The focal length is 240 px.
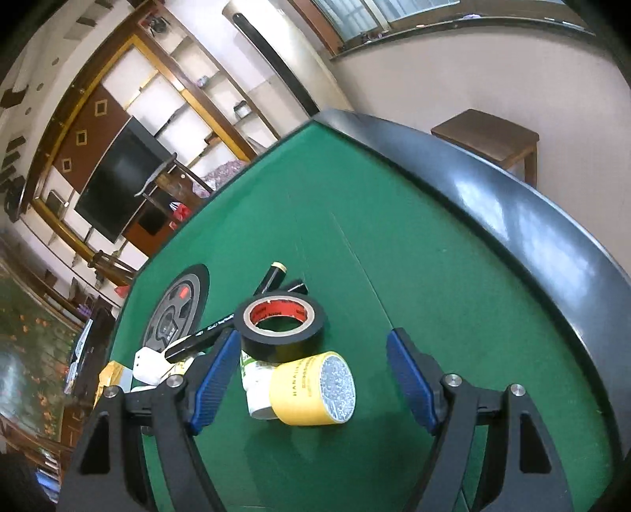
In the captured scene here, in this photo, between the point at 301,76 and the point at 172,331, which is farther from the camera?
the point at 301,76

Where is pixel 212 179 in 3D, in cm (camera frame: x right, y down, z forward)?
(-83.7, -70.4, 179.1)

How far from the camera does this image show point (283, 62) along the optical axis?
1249mm

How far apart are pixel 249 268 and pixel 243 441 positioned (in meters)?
0.190

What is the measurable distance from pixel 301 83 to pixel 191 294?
1.692 m

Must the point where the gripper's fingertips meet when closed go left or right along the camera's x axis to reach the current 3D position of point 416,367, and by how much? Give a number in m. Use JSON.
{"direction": "right", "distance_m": 0.038}

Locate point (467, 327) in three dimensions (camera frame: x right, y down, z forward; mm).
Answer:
(85, 34, 112)

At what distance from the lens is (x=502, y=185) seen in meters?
0.137

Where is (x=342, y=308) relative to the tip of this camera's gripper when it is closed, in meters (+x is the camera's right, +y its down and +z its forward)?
(0.019, -0.006, 0.042)

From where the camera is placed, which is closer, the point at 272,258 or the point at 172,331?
the point at 272,258

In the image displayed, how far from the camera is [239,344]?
10.8cm

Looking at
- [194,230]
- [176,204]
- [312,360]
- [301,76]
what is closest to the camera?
[312,360]

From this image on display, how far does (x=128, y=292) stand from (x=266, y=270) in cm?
76.1

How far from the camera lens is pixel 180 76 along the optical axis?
1.300 meters

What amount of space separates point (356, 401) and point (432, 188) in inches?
6.75

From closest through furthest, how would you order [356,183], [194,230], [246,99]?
[356,183]
[194,230]
[246,99]

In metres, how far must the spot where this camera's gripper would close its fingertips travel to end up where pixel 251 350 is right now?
0.041

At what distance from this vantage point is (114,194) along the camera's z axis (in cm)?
169.4

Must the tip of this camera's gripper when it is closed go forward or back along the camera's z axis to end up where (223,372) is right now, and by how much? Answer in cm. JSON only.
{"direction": "back", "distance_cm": 4.2}

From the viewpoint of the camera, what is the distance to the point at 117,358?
0.419m

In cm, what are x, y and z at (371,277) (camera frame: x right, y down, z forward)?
(4.2, 0.9, 17.2)

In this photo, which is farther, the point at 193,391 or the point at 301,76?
the point at 301,76

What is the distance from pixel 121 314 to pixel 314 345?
30.51 inches

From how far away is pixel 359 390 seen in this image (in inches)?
4.98

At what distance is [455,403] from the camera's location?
0.190ft

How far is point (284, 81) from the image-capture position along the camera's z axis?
4.503 feet

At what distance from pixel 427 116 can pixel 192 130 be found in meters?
1.866
